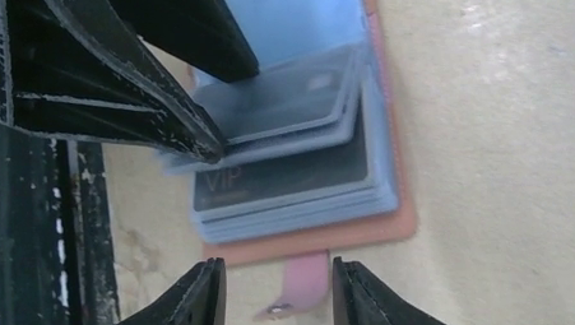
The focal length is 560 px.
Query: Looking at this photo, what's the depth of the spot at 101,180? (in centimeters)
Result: Roughly 31.8 centimeters from the viewpoint.
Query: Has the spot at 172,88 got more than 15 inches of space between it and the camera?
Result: nope
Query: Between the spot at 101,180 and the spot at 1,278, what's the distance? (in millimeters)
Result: approx 91 millimeters
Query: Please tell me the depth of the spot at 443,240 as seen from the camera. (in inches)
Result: Somewhere near 8.9 inches.
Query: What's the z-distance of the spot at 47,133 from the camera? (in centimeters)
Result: Around 20.3 centimeters.
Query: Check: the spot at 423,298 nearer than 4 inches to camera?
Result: nope
